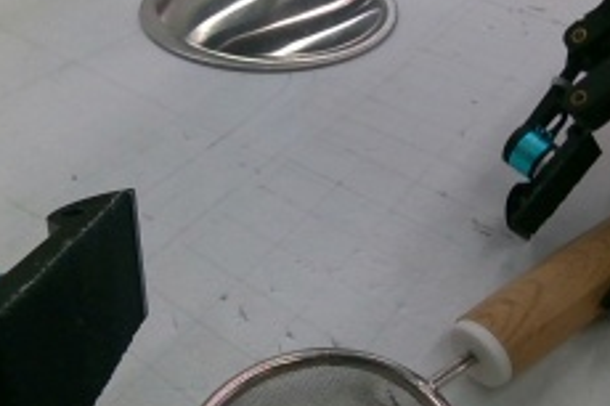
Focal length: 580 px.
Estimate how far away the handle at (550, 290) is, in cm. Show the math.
Physical span ≈ 2.1 cm
Edges: (535, 268), (576, 329)
Apparent span = √((576 - 535)² + (329 - 268)²) = 73 px
Distance from the camera = focal length · physical span / apparent span = 580 · 2.1 / 73 = 16.7 cm
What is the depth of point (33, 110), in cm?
25.7
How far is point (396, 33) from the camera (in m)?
0.32
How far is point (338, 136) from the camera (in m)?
0.25
